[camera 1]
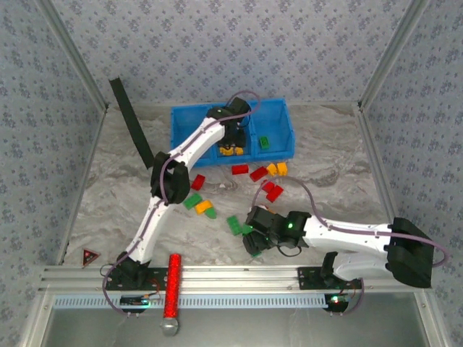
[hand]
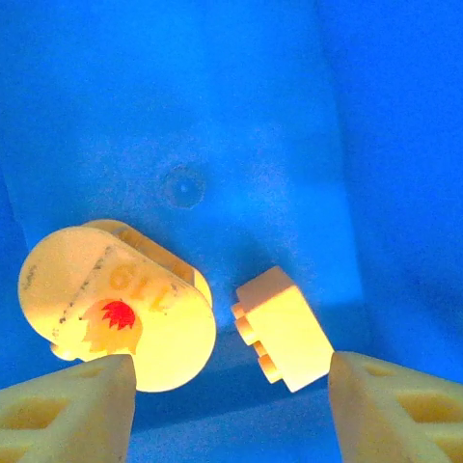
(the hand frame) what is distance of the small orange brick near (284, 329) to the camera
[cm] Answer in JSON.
{"answer_cm": 12.4}
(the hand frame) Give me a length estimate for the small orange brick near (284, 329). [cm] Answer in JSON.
{"answer_cm": 4.2}
